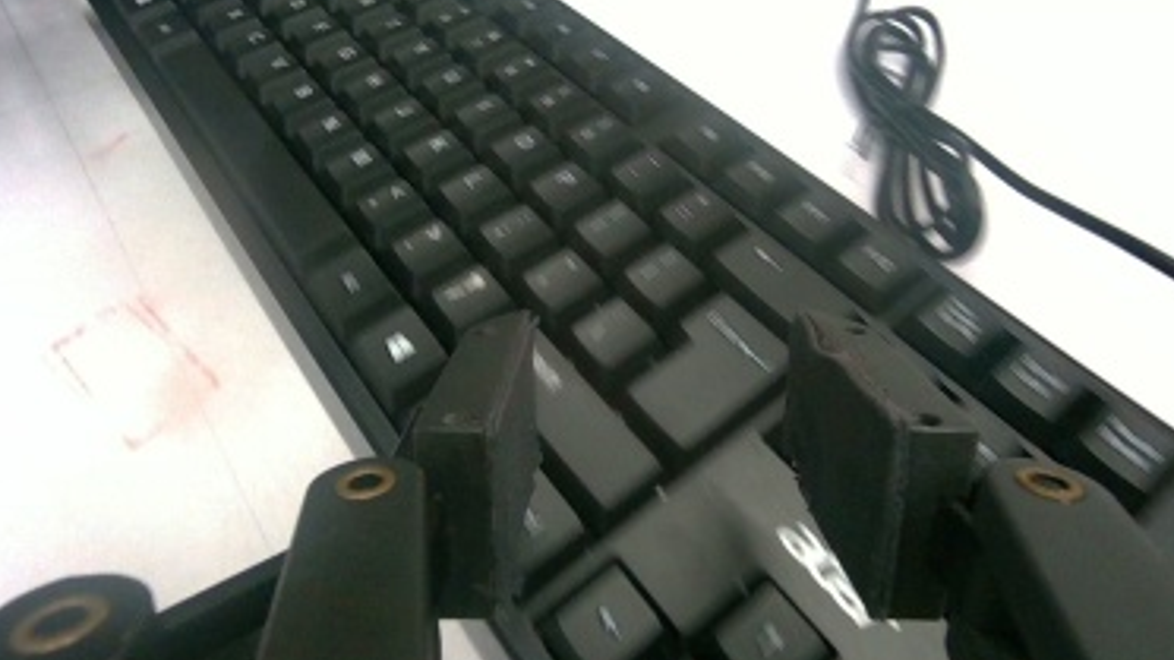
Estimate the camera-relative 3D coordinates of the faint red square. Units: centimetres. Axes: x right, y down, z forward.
(-11.2, 1.3, 16.6)
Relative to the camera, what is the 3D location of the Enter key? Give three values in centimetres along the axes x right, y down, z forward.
(2.0, 1.3, 14.0)
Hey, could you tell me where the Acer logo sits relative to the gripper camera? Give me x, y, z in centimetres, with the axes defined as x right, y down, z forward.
(3.7, 3.9, 12.6)
